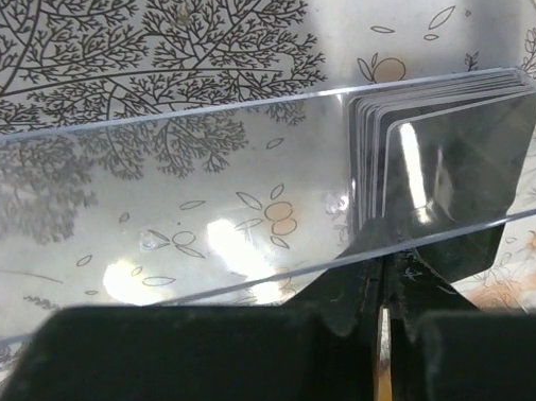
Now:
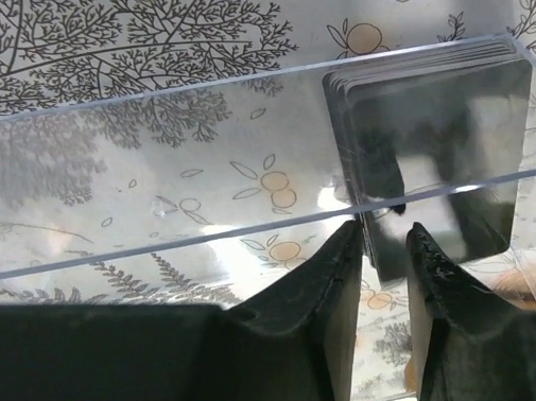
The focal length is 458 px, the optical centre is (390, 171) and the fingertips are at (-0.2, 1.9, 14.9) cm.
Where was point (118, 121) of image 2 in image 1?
[123, 150]
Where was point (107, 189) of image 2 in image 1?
[93, 224]
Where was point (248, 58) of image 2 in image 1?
[276, 87]
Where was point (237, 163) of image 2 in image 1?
[243, 194]
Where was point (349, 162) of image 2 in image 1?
[362, 189]
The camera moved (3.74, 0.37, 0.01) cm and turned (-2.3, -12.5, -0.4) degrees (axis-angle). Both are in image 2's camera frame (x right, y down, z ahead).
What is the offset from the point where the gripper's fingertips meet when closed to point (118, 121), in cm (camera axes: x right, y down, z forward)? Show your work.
Same point in image 1: (123, 150)
Lens distortion: small
Corrected for the turn = (123, 150) rotated by (2.3, 12.5, 0.4) degrees = (243, 133)
Shift in x = 243 - 118 = 125 px
Pixels from centre = 243 - 390 = -147 px
Depth = (focal length × move right - pixels from centre × move ahead) / shift = (458 × 3.74 - (-147) × 0.01) / 125 = (1712.92 - (-1.47)) / 125 = 1714.39 / 125 = 13.7 cm
Right of the camera = (x - centre x) × depth / focal length = (118 - 390) × 13.7 / 458 = -8.1 cm
Down from the camera = (y - centre y) × depth / focal length = (121 - 171) × 13.7 / 458 = -1.5 cm
From the fingertips = (right, down, depth) - fingertips = (-8.1, -1.5, 13.7) - (-0.2, 1.9, 14.9) = (-7.9, -3.4, -1.2) cm
Between the fingers? no
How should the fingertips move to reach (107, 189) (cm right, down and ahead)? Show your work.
Same point in image 1: (93, 224)
Lens distortion: small
Corrected for the turn = (93, 224) rotated by (2.3, 12.5, 0.4) degrees = (220, 199)
Shift in x = 220 - 107 = 113 px
Pixels from centre = 220 - 390 = -170 px
Depth = (focal length × move right - pixels from centre × move ahead) / shift = (458 × 3.74 - (-170) × 0.01) / 113 = (1712.92 - (-1.7)) / 113 = 1714.62 / 113 = 15.2 cm
Right of the camera = (x - centre x) × depth / focal length = (107 - 390) × 15.2 / 458 = -9.4 cm
Down from the camera = (y - centre y) × depth / focal length = (189 - 171) × 15.2 / 458 = 0.6 cm
From the fingertips = (right, down, depth) - fingertips = (-9.4, 0.6, 15.2) - (-0.2, 1.9, 14.9) = (-9.2, -1.3, 0.3) cm
Between the fingers? no
